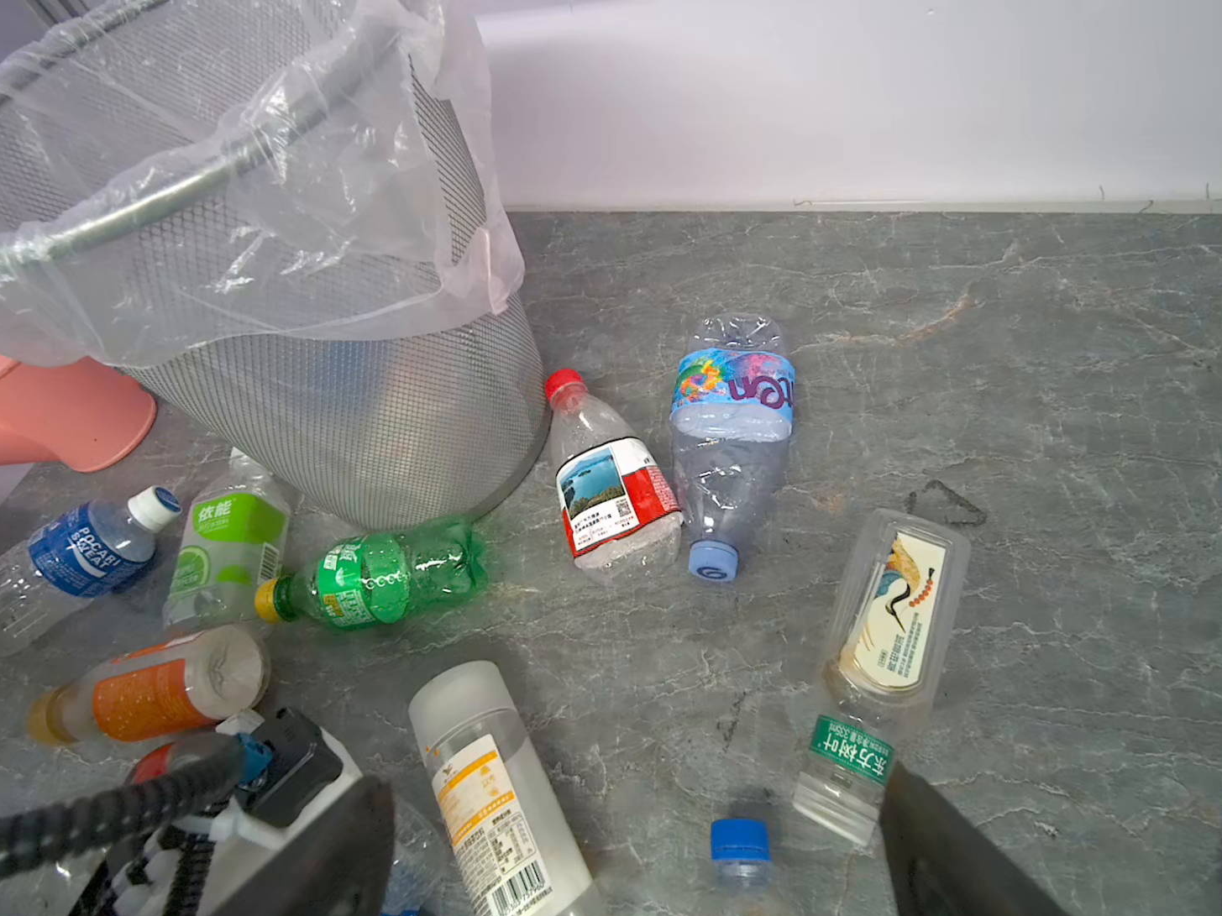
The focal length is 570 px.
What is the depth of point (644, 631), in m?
0.385
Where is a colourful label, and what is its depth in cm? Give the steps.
Location: (721, 375)
Opposite edges: (677, 379), (793, 387)
Size in the image = √((793 − 677)² + (387 − 379)²) = 116 px
Real size ≈ 8.5 cm
Distance = focal length × real size / size in the image = 570 × 8.5 / 116 = 41.8 cm
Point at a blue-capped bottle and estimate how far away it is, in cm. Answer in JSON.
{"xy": [82, 554], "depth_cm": 44.6}
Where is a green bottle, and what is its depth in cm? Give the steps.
Location: (379, 578)
Opposite edges: (255, 604), (480, 557)
Size in the image = √((480 − 255)² + (604 − 557)²) = 230 px
Real size ≈ 16.3 cm
Distance = focal length × real size / size in the image = 570 × 16.3 / 230 = 40.4 cm
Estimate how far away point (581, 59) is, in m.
0.528
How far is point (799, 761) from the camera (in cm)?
33.0
